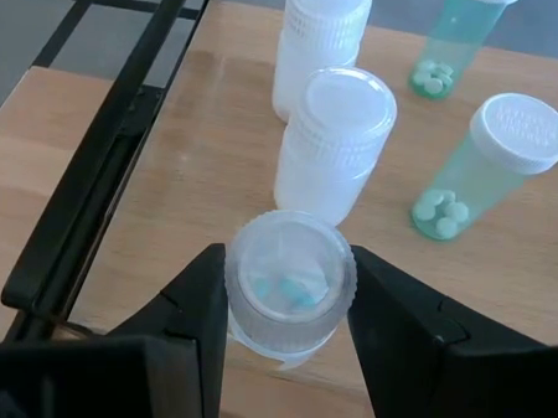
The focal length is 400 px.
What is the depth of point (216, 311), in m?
0.083
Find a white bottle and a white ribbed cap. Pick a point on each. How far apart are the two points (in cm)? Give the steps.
White bottle: at (342, 115), depth ≈ 11.8 cm
White ribbed cap: at (520, 133), depth ≈ 11.7 cm
Gap in the image plane ≈ 5.2 cm
Depth gap = 11.8 - 11.7 = 0.1 cm
Straight-line distance = sqrt(gap in the image plane^2 + depth gap^2) = sqrt(5.2^2 + 0.1^2) = 5.2 cm
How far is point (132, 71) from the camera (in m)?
0.159
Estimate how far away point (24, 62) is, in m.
1.578
